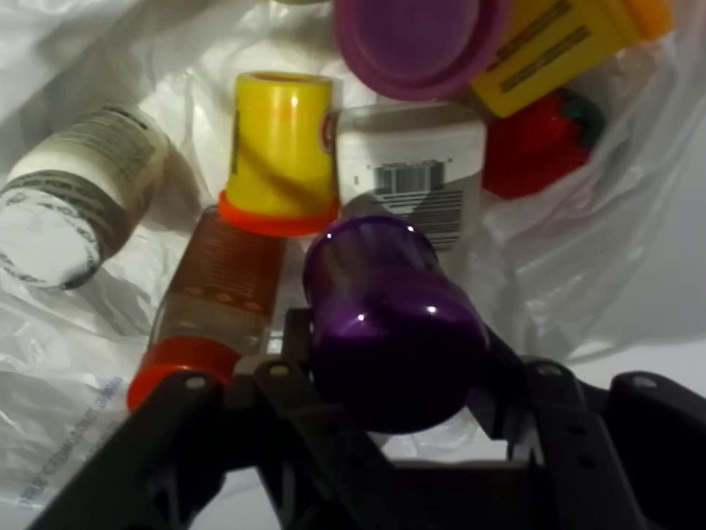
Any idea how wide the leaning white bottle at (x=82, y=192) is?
1.8 inches
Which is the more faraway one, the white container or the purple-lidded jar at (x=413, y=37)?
The white container
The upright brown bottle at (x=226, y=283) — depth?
8.3 inches
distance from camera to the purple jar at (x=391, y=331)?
4.9 inches
